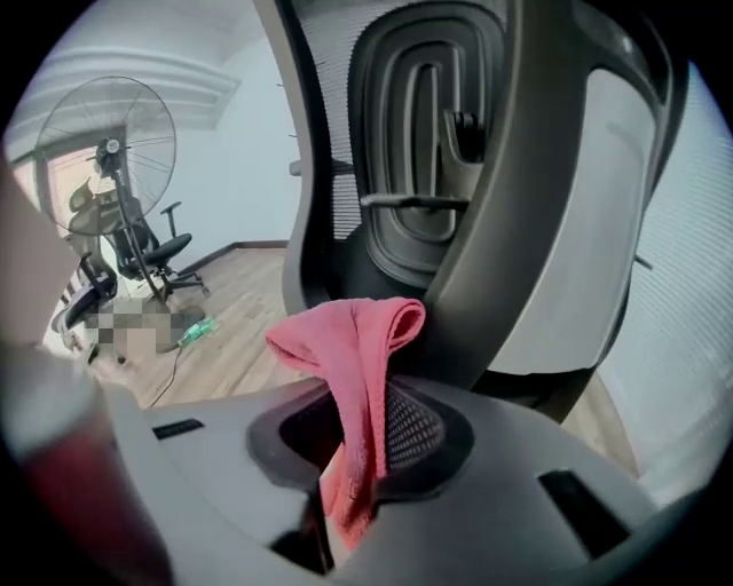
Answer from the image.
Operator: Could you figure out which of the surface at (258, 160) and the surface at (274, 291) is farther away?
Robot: the surface at (258, 160)
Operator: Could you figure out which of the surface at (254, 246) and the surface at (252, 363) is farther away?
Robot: the surface at (254, 246)
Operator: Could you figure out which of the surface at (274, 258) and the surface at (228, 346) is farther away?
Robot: the surface at (274, 258)
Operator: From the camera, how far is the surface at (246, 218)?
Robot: approx. 5.8 feet
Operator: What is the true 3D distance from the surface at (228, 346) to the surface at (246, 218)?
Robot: approx. 5.8 feet
